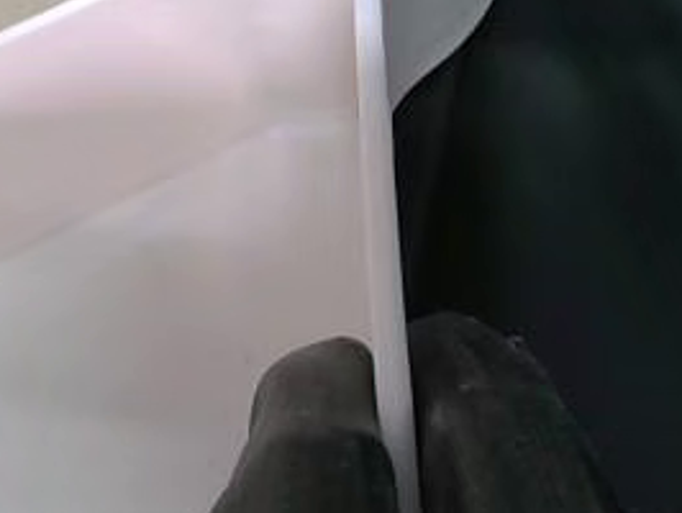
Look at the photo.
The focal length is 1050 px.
please estimate depth for point <88, 114>
I need it in cm. Reply in plain English. I'd say 13.0 cm.
Which is farther from the spot the photo was taken from, point <108, 229> or point <637, 314>? Reply in plain English. Point <108, 229>, it's more distant.
If you measured from the camera, would point <396, 293> or point <262, 270> be closer? Reply in plain English. It looks like point <396, 293> is nearer.
Find out if point <88, 83> is farther than 9.2 cm from the camera Yes.
How far is point <611, 29> from me, looking through this camera in cm? Reply in plain English. About 14.0 cm.
